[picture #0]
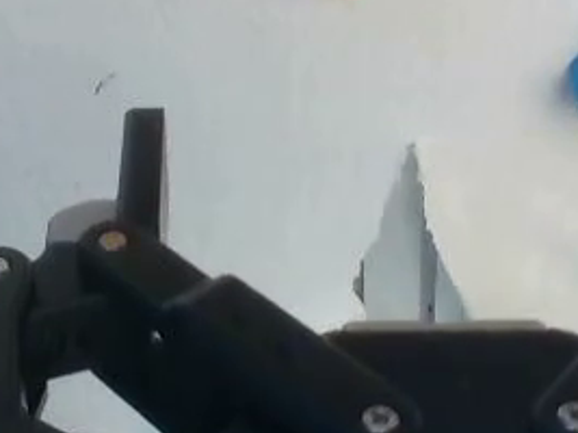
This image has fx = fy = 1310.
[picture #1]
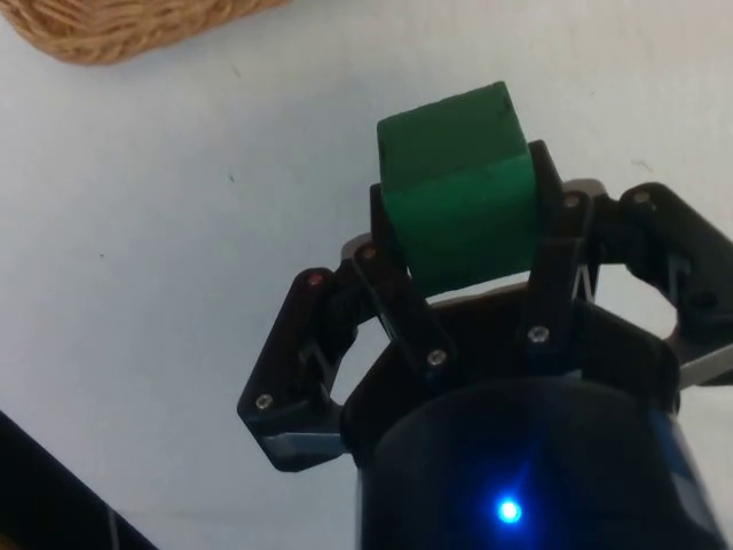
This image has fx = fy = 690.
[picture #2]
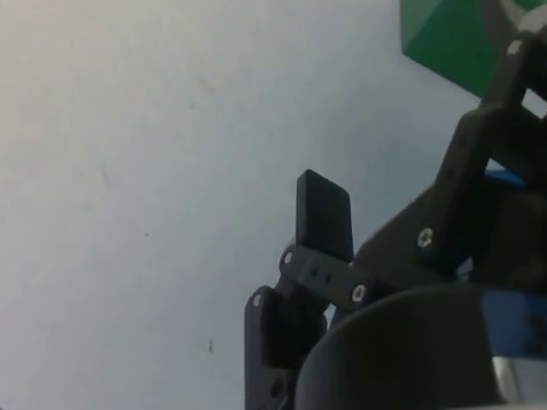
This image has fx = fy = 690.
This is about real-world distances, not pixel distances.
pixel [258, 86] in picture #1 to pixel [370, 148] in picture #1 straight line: 75 millimetres.
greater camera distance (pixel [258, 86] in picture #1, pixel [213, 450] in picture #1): Pixel [213, 450] in picture #1.
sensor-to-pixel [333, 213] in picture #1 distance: 458 millimetres.
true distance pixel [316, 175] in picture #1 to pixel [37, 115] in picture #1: 166 millimetres.
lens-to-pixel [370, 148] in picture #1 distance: 426 millimetres.
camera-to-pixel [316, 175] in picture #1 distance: 438 millimetres.
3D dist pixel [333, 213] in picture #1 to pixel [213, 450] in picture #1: 282 millimetres.
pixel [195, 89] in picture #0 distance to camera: 637 millimetres.
